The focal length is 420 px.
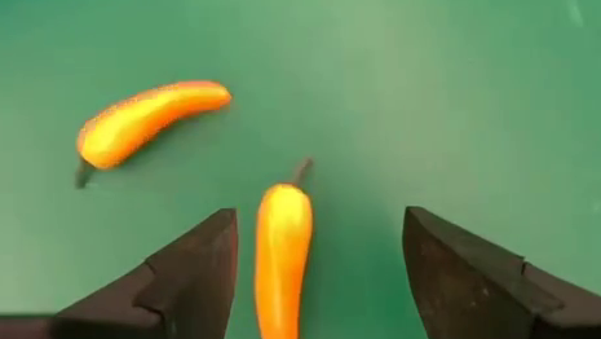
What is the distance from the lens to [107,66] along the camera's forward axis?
16.6 centimetres

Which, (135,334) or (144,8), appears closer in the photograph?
(135,334)

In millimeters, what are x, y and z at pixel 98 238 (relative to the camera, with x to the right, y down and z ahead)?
(-78, 27, 158)

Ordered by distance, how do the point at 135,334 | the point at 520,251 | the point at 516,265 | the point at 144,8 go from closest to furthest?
the point at 135,334
the point at 516,265
the point at 520,251
the point at 144,8

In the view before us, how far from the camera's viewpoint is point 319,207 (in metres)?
0.151

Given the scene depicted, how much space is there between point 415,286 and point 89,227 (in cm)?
12.2

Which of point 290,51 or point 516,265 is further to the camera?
point 290,51

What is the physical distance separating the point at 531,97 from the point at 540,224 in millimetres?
43

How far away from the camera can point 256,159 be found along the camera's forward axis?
155mm

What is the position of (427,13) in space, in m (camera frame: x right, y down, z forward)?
(0.046, -0.057, 0.155)

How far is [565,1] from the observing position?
150 mm

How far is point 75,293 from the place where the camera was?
6.17 inches

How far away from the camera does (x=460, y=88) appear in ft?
0.492

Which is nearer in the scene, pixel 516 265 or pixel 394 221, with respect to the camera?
pixel 516 265

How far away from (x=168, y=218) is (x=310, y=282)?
5.8 cm

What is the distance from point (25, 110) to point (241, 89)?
93 millimetres

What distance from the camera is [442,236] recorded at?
0.091 meters

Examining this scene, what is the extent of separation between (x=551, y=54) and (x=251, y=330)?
0.142 meters

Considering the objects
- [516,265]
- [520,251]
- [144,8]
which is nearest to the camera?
[516,265]

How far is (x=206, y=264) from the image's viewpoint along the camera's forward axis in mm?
75

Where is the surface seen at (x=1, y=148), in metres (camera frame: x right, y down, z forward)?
(-0.124, -0.009, 0.167)

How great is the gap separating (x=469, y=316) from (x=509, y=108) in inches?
3.59

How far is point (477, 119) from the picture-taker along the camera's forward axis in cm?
14.8
